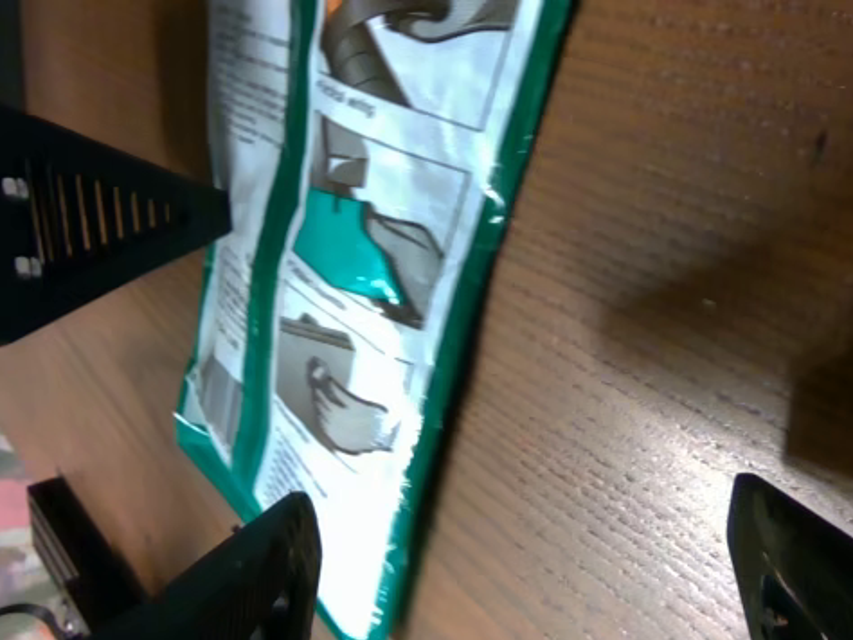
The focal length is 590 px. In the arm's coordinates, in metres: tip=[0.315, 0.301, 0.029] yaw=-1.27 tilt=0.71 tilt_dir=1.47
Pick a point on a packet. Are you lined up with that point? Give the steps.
Packet: pixel (377, 96)
Where the gripper would land if lowered straight down: (623, 459)
Offset right in the image ≈ -0.072 m
Offset up in the image ≈ 0.082 m
Image right, in the arm's axes = (cos(yaw), sin(yaw)) = (cos(-1.27), sin(-1.27)) = (0.296, -0.955)
Image up, in the arm's axes = (-sin(yaw), cos(yaw)) = (0.955, 0.296)
Move = offset right × image right + offset up × image up = -0.072 × (0.296, -0.955) + 0.082 × (0.955, 0.296) = (0.057, 0.093) m
Goal = tip + move = (0.315, 0.301) + (0.057, 0.093) = (0.372, 0.394) m
Length of the move = √(0.057² + 0.093²) = 0.109 m
Lined up (within 0.02 m)? 0.109 ≥ 0.02, so no
